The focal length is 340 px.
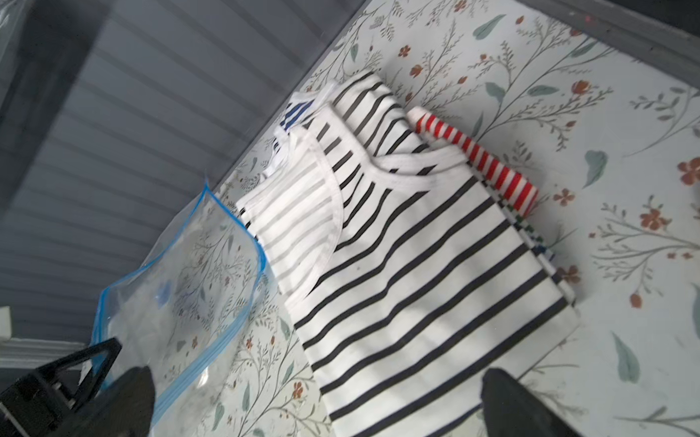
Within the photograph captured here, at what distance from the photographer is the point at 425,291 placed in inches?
9.82

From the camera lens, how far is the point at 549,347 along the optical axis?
218 millimetres

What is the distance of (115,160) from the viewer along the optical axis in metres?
0.552

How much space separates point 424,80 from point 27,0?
0.500 m

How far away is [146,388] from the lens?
3.56 inches

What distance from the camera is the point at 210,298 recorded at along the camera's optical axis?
1.744 ft

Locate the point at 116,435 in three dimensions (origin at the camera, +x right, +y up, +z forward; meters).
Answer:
(-0.055, -0.048, 0.077)

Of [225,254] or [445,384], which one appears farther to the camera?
[225,254]

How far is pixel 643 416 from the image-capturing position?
0.215m

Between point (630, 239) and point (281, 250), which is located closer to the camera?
point (630, 239)

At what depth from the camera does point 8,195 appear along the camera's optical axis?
521 millimetres

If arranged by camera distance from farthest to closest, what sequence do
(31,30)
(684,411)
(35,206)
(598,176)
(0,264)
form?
(0,264)
(35,206)
(31,30)
(598,176)
(684,411)

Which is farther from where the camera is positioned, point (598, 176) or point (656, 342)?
point (598, 176)

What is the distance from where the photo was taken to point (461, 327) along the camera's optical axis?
232 millimetres

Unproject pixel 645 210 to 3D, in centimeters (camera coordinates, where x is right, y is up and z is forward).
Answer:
(19.2, 0.6, 24.0)

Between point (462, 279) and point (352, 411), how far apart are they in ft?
0.388

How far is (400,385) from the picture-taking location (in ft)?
0.782

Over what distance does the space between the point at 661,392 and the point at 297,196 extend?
284mm

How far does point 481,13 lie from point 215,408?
55.2cm

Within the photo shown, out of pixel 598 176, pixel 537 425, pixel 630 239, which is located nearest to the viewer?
pixel 537 425

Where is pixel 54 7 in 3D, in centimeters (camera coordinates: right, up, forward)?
(-38.1, 25.4, 38.3)

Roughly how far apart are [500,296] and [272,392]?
28.6cm

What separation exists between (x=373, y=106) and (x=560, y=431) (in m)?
0.286
